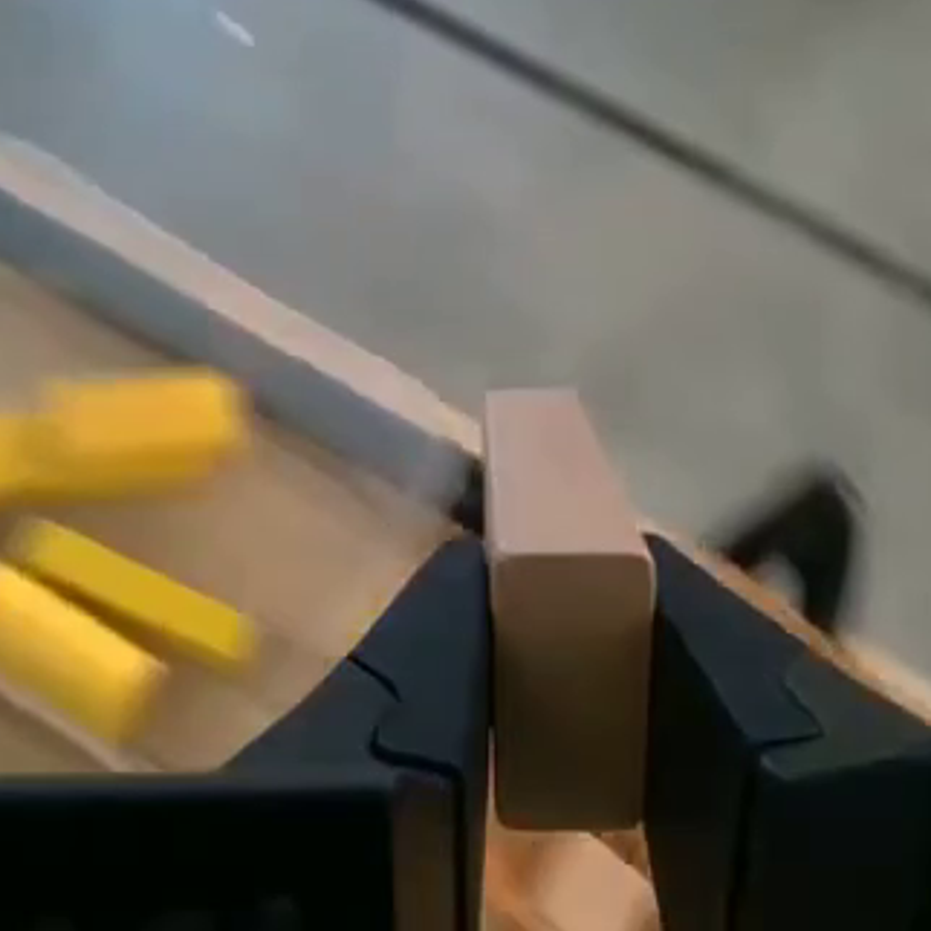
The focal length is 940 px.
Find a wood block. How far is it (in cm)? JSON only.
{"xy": [571, 559], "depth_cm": 8.5}
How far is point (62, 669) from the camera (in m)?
0.285
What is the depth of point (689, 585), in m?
0.090
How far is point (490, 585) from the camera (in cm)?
9.0
